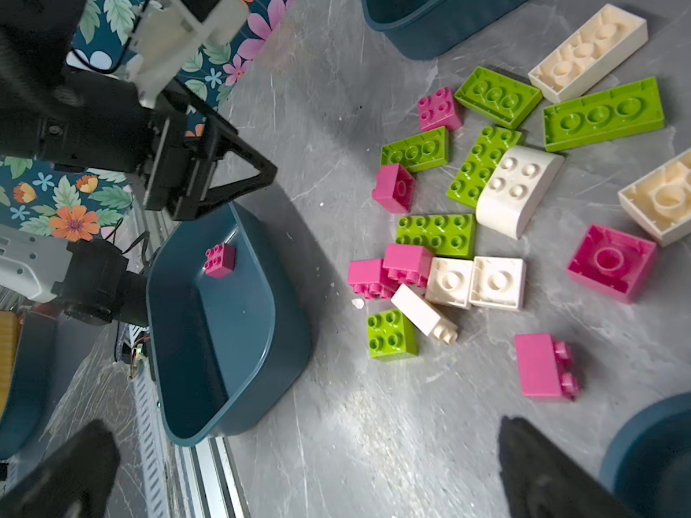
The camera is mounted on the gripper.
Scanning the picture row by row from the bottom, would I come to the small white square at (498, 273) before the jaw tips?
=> No
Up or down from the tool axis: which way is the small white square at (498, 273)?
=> Down
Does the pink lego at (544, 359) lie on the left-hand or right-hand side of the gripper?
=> Right
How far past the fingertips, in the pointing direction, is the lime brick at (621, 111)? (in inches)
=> Around 7.6 inches
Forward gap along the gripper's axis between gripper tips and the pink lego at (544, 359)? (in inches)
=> Around 3.8 inches
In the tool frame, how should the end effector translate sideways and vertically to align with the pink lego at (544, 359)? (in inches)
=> Right: 5.4 inches, down: 3.0 inches
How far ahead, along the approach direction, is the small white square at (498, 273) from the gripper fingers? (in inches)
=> Around 6.2 inches
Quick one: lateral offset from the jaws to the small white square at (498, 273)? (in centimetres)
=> Right: 13.7 centimetres
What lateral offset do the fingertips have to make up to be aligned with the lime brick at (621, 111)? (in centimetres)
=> Right: 21.4 centimetres
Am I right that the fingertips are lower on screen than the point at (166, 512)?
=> No
